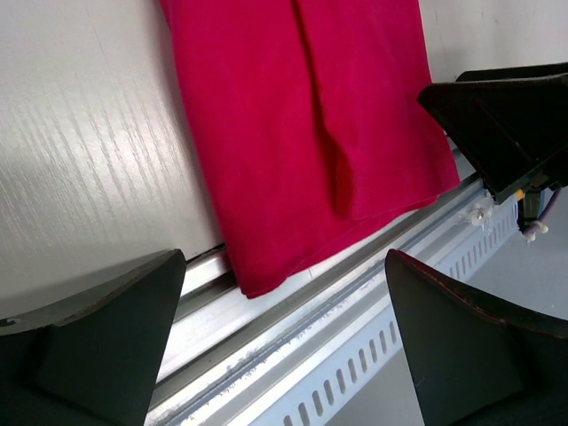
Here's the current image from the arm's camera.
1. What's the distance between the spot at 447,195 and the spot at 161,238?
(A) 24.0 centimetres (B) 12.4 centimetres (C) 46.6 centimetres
(A) 24.0 centimetres
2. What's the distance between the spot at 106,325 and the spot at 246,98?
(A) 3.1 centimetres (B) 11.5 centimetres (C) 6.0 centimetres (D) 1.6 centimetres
(B) 11.5 centimetres
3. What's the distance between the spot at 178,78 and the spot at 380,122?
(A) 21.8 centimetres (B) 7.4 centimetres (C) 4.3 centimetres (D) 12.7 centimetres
(D) 12.7 centimetres
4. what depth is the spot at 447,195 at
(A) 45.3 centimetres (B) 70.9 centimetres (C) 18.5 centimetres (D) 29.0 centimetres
(D) 29.0 centimetres
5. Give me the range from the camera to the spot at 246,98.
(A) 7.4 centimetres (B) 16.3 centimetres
(B) 16.3 centimetres
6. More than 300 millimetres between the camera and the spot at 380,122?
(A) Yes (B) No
(B) No
